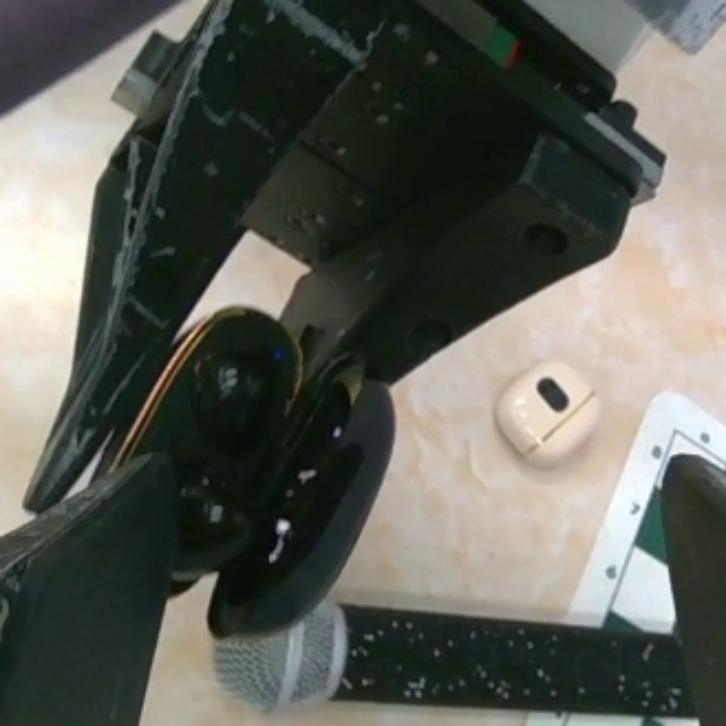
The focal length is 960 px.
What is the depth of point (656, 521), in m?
0.51
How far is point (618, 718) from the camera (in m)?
0.46
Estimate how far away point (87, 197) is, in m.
0.45
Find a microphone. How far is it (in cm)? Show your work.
Pixel: (365, 654)
Endpoints: (455, 706), (456, 615)
Size in the image = sqrt((456 - 455)**2 + (706 - 615)**2) = 91 px
Physical size ~ 3.8 cm
Distance from the camera = focal length * physical size / size in the image = 960 * 3.8 / 91 = 40.1 cm
